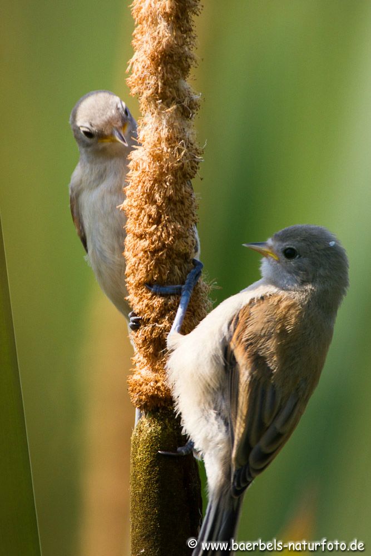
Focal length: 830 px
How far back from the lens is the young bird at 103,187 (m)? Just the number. 0.210
